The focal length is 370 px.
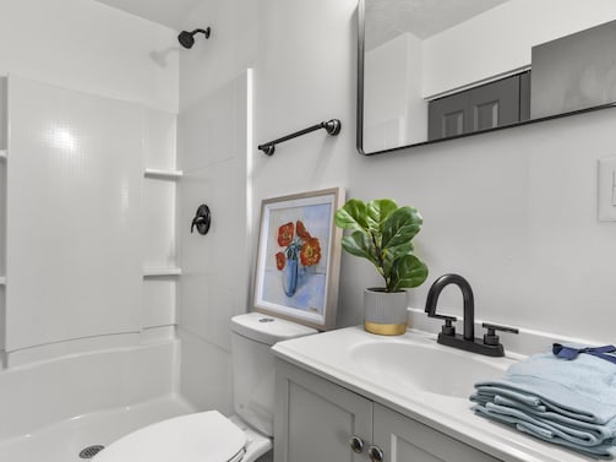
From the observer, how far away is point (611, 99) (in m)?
0.77

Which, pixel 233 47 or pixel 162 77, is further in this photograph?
pixel 162 77

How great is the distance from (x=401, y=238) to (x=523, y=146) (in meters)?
0.35

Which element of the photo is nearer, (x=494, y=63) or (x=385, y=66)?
(x=494, y=63)

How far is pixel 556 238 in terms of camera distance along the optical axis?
0.84 metres

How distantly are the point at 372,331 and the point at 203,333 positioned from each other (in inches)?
48.7

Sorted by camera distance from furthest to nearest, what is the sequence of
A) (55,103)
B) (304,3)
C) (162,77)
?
(162,77) > (55,103) > (304,3)

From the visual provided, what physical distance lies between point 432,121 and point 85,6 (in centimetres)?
211

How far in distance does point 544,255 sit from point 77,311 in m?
2.09

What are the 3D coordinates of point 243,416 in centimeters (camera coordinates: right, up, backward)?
(-24, -68, -132)

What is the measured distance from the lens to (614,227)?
0.77m

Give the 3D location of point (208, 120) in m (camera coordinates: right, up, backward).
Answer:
(-0.56, 0.61, -2.01)

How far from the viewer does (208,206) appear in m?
1.98

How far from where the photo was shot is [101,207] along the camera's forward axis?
1974 millimetres

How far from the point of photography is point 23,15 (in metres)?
1.82

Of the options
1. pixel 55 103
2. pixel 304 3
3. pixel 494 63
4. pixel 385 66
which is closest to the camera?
pixel 494 63

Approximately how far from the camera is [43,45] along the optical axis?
6.18 feet

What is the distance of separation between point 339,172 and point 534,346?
78cm

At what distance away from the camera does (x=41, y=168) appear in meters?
1.79

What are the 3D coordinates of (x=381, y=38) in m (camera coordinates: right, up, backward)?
(0.23, 0.61, -1.18)

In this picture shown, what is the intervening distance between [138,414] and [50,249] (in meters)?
1.03

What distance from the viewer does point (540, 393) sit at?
21.4 inches

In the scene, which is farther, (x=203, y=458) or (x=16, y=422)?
(x=16, y=422)
